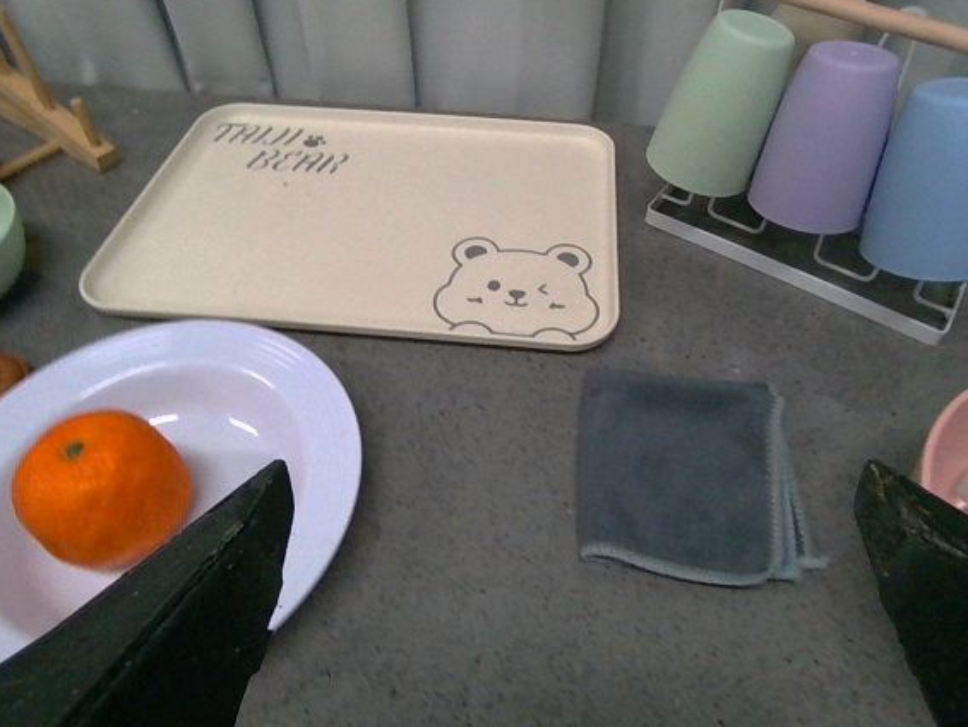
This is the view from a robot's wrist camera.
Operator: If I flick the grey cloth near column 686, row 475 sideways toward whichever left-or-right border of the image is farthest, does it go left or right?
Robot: left
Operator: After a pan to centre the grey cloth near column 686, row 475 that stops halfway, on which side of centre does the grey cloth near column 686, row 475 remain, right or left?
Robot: right
